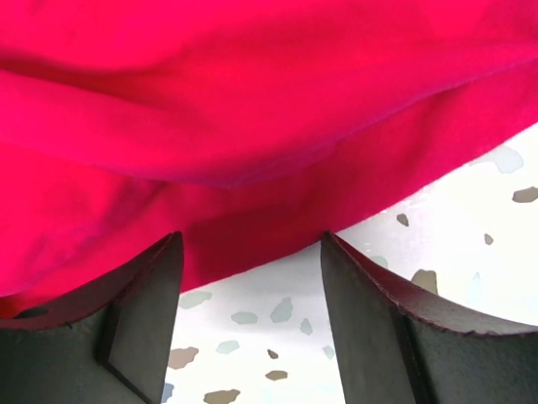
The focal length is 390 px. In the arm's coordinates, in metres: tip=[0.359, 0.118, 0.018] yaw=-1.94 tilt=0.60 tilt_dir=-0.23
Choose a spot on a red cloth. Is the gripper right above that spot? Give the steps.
Red cloth: at (249, 103)
Spot straight below the gripper: (251, 241)
Gap right in the image ≈ 0.000 m
Gap up in the image ≈ 0.053 m
Image right, in the arm's axes = (cos(yaw), sin(yaw)) = (cos(-1.94), sin(-1.94)) = (-0.361, -0.933)
Image up, in the arm's axes = (-sin(yaw), cos(yaw)) = (0.933, -0.361)
Move = gap right × image right + gap up × image up = 0.000 × (-0.361, -0.933) + 0.053 × (0.933, -0.361) = (0.049, -0.019) m
New position = tip + move = (0.359, 0.118) + (0.049, -0.019) = (0.408, 0.099) m
Distance to move = √(0.049² + (-0.019)²) = 0.053 m
Lined up (within 0.02 m)? 0.053 ≥ 0.02, so no
